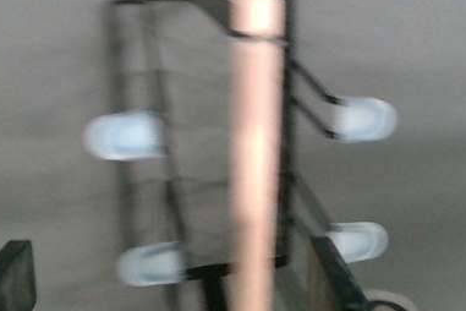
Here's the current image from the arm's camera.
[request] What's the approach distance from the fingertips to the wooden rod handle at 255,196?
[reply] Close to 4.4 cm.
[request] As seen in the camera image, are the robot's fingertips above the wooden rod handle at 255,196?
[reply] No.
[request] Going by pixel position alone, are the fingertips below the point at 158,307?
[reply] No.
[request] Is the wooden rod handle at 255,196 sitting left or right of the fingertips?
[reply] It's right for the wooden rod handle at 255,196.
